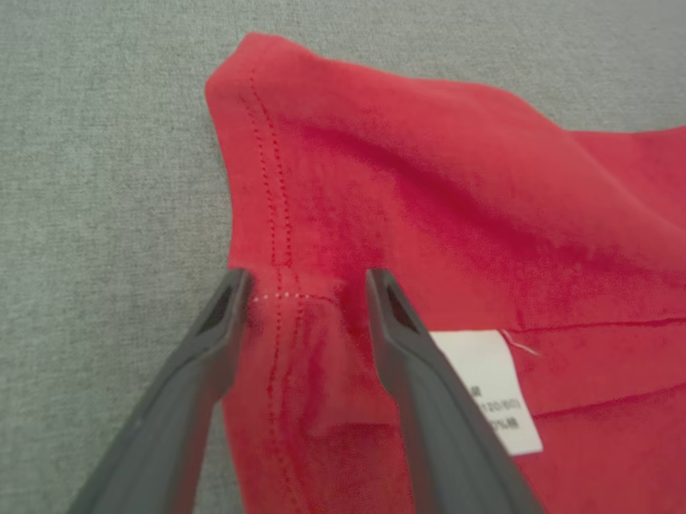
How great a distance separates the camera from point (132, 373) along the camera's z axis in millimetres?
95

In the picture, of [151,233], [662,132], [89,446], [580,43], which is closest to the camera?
[89,446]

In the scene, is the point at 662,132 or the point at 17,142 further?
the point at 662,132

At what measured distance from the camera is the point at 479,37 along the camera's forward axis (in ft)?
0.59

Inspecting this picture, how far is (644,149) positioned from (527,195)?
9.2cm

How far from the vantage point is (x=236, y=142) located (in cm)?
12.3

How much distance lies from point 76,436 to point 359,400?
0.07 m

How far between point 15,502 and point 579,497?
0.463 ft

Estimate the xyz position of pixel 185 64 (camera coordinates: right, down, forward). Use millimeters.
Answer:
(-58, -71, 135)

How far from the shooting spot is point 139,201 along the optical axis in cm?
11.1

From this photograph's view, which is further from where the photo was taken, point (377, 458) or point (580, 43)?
point (580, 43)

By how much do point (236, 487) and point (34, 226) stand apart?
0.09 metres

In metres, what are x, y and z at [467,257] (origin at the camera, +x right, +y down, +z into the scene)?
(0.039, 0.000, 0.130)

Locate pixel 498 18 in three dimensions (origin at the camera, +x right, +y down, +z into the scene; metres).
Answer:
(0.077, -0.118, 0.193)

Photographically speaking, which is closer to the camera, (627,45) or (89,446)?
(89,446)

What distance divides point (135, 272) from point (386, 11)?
0.16 metres

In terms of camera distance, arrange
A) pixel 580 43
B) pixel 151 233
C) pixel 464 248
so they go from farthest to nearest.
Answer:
pixel 580 43, pixel 464 248, pixel 151 233

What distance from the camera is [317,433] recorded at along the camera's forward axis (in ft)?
0.33

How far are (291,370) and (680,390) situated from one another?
128 mm

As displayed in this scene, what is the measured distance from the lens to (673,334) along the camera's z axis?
139 mm

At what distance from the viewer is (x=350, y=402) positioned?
102mm

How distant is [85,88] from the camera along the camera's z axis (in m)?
0.12

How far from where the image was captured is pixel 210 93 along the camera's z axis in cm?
12.5
